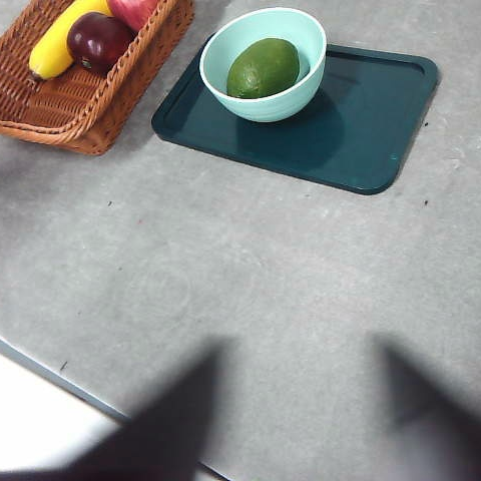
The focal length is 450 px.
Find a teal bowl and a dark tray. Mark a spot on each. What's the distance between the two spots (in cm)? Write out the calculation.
Teal bowl: pixel (276, 106), depth ~ 39.9 cm
Dark tray: pixel (373, 110), depth ~ 43.2 cm
Gap across the image ~ 9.1 cm
Depth gap = 43.2 - 39.9 = 3.3 cm
Distance = sqrt(gap across the image**2 + depth gap**2) = sqrt(9.1**2 + 3.3**2) = 9.7 cm
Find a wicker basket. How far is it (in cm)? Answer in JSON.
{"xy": [67, 94], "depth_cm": 52.0}
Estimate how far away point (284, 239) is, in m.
0.389
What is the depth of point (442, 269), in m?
0.350
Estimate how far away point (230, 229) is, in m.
0.404
